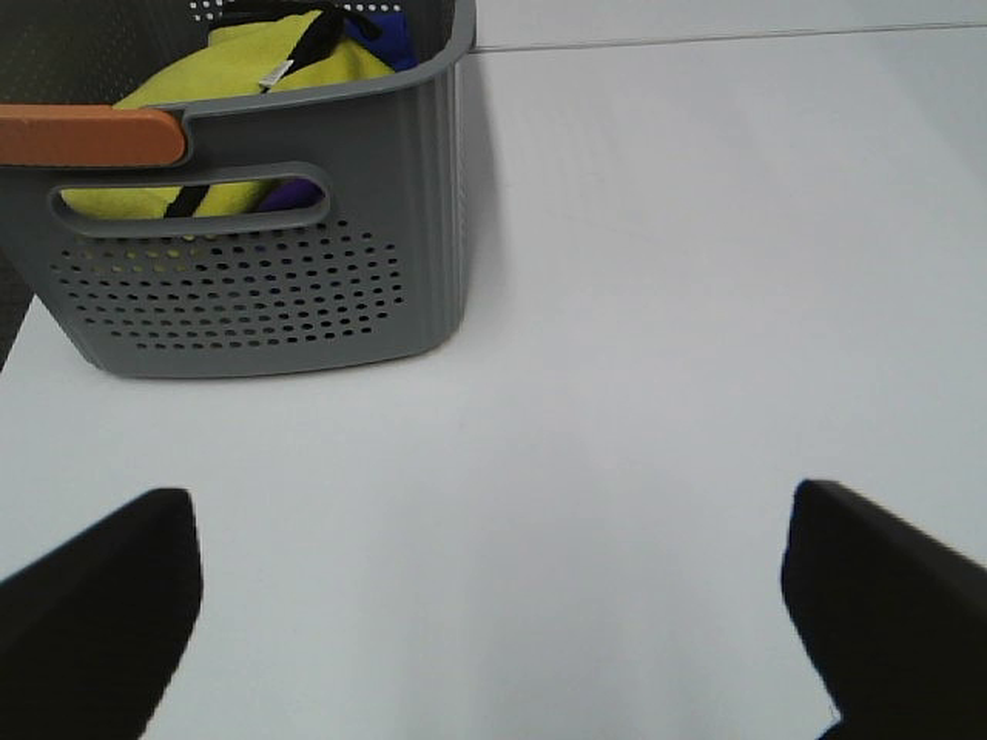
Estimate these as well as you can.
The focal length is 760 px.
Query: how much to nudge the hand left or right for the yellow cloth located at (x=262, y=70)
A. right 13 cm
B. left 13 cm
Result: B.
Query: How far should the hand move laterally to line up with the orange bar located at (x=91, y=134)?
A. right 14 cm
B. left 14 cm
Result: B.
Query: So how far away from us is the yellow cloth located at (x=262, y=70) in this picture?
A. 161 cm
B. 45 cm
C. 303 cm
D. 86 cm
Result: B.
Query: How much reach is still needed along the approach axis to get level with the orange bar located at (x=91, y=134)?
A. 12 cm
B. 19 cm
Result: B.
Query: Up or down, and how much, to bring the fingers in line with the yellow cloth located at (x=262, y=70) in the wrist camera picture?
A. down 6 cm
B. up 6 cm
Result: B.
